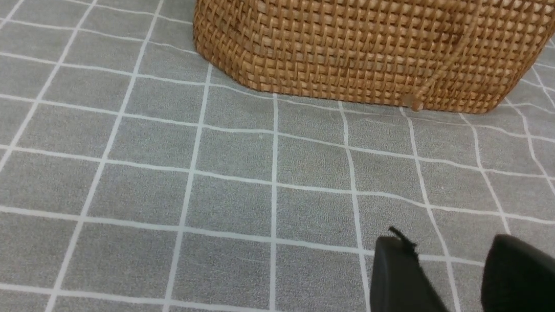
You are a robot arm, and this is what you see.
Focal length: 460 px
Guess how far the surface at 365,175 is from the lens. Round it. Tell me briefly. Approximately 30 cm.
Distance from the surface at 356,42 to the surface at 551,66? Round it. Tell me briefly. roughly 26 cm
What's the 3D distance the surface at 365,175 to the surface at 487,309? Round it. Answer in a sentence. I'd say 18 cm.
